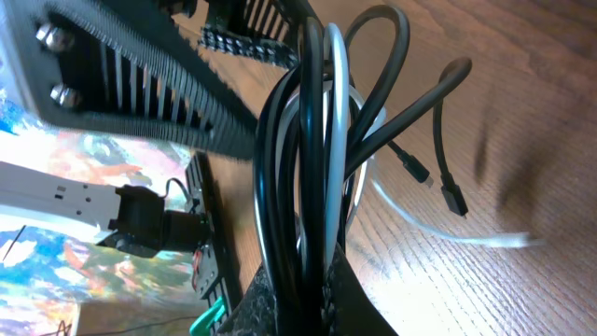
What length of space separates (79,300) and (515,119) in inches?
66.91

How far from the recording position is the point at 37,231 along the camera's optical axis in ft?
3.438

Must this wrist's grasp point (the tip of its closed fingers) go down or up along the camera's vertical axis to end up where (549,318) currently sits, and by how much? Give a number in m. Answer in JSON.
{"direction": "down", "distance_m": 0.051}

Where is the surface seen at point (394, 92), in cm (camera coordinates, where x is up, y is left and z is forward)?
(7.2, -9.6, 29.6)

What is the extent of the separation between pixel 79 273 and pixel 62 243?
0.671 feet

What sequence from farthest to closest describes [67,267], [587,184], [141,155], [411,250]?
[67,267]
[141,155]
[411,250]
[587,184]

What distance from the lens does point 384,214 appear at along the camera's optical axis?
0.885 feet

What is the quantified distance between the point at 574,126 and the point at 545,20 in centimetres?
8.2

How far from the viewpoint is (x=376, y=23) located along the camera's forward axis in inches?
13.38

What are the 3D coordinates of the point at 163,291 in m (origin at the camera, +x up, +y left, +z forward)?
(-0.627, 0.662, 1.507)

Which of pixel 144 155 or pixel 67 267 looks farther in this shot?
pixel 67 267

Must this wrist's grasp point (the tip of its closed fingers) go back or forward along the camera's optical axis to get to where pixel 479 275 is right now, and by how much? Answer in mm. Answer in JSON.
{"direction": "forward", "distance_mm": 106}

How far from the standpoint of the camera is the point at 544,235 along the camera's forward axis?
0.593 feet

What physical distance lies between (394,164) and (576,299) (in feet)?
0.486

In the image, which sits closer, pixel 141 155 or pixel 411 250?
pixel 411 250

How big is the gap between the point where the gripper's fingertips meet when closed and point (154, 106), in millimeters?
73

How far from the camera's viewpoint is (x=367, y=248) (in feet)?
0.903

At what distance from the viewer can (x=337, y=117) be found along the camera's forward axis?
0.084 metres

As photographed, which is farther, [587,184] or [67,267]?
[67,267]

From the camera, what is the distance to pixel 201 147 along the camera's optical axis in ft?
0.325

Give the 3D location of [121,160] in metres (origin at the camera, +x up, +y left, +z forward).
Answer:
(0.022, 0.579, 1.002)

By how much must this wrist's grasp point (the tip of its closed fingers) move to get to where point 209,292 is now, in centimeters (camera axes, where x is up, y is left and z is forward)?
(-14.7, 12.5, 34.1)

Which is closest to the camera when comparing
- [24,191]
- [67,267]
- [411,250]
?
[411,250]

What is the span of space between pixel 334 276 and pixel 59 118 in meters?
0.100

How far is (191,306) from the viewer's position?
5.511ft

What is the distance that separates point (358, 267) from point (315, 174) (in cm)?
22.6

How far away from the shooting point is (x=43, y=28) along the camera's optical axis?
0.081 m
